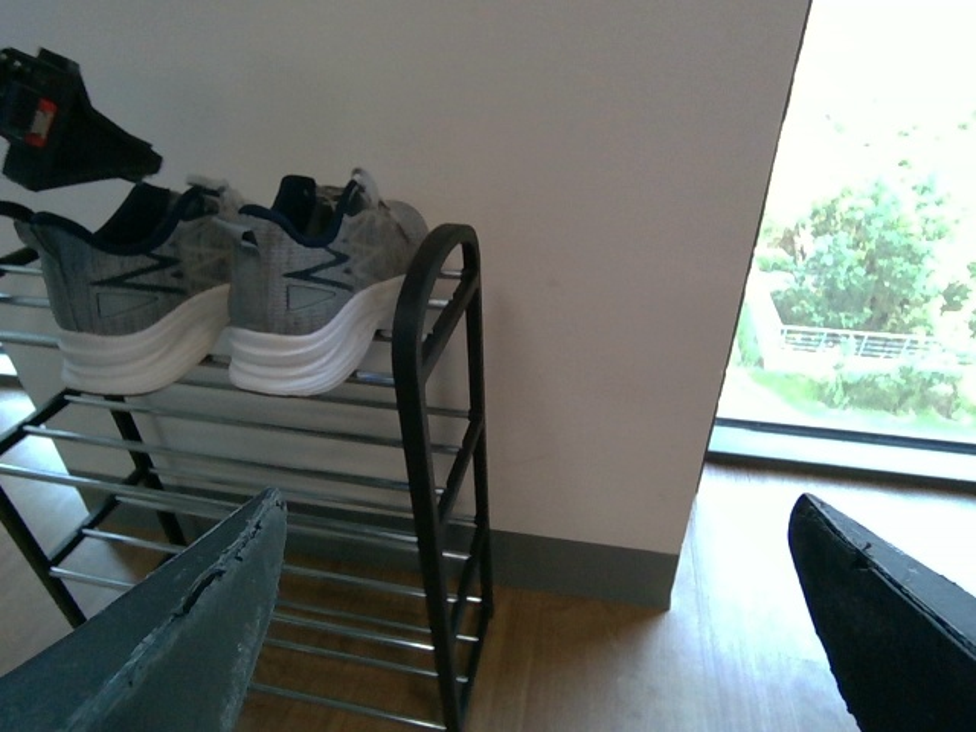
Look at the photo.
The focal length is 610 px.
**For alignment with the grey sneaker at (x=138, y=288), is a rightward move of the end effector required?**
No

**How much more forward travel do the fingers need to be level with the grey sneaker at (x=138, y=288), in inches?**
The gripper's remaining advance to be level with the grey sneaker at (x=138, y=288) is 11.1 in.

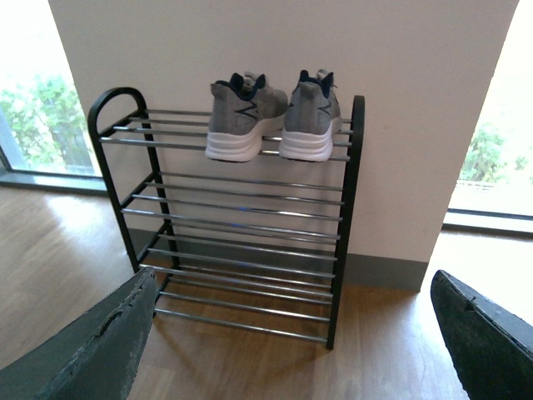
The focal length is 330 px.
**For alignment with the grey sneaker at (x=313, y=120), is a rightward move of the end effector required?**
Yes

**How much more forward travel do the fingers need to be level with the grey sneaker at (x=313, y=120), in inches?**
The gripper's remaining advance to be level with the grey sneaker at (x=313, y=120) is 14.7 in.

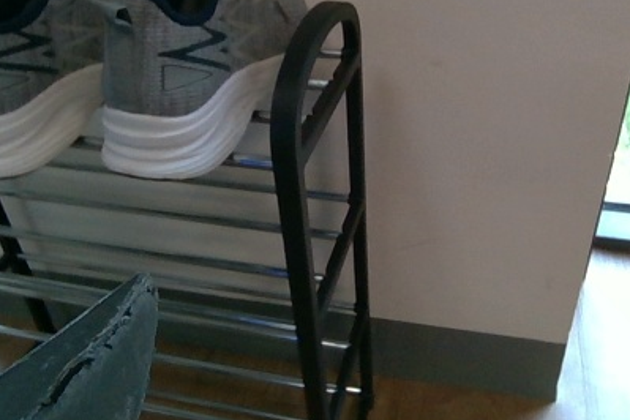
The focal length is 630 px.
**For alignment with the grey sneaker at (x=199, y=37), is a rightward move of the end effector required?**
No

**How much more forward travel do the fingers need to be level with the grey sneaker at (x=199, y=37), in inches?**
The gripper's remaining advance to be level with the grey sneaker at (x=199, y=37) is 11.3 in.

